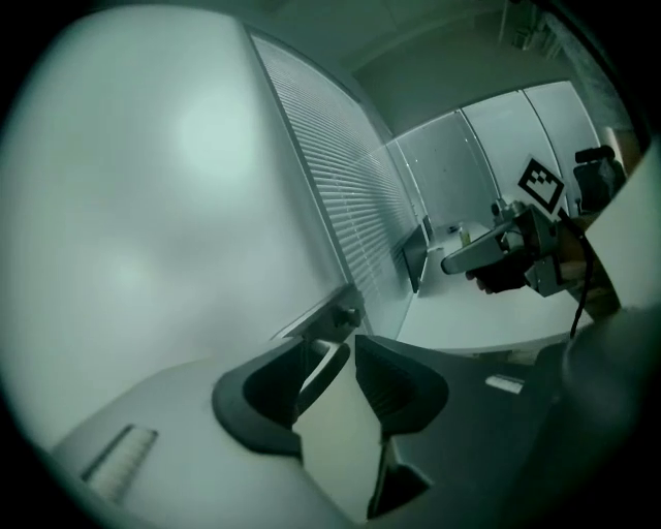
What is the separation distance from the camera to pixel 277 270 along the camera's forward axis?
0.818 feet

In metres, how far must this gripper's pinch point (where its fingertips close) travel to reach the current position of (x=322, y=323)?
0.097

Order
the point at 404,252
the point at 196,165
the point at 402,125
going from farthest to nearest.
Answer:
the point at 402,125
the point at 404,252
the point at 196,165

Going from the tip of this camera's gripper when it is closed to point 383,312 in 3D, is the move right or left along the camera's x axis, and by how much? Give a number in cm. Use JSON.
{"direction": "right", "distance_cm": 16.5}

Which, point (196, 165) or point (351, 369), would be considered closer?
point (196, 165)

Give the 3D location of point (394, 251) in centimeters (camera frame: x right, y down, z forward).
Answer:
(28.4, -4.5, 66.6)

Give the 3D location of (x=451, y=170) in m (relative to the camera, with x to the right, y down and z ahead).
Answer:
(1.749, -1.307, 1.718)

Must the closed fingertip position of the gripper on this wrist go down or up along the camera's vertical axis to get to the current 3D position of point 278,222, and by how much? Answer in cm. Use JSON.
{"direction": "up", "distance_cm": 12.4}

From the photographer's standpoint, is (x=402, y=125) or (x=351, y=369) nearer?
(x=351, y=369)

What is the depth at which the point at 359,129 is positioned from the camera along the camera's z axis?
0.794m

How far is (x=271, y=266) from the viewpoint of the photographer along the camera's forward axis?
0.796 feet

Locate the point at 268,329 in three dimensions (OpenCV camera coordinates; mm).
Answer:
(-94, 102, 215)

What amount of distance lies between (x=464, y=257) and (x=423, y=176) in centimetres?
255.6

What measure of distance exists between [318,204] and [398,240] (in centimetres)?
54.0

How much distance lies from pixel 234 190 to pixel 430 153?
8.904ft

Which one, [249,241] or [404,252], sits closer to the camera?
[249,241]

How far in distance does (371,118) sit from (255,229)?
1.693 m

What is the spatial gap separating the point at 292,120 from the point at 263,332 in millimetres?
534

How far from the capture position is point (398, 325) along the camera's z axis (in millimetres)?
522

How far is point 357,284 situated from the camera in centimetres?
40.3

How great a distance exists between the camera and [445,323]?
422 mm

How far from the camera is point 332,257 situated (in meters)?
0.351

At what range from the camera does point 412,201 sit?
131.3 centimetres

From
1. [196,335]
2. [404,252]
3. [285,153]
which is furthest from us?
[404,252]

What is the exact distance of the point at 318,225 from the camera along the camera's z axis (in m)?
0.343

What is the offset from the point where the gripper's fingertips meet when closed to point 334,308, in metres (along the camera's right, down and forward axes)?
(-0.002, 0.014, 0.108)

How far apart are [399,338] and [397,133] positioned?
9.192 ft
